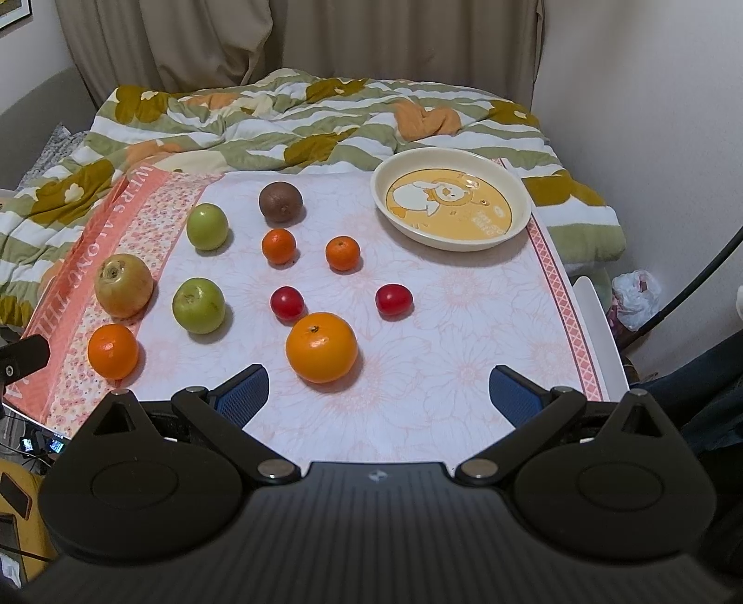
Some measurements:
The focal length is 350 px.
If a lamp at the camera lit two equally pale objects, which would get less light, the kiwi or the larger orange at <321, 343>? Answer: the kiwi
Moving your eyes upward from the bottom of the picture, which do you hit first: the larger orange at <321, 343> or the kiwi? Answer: the larger orange
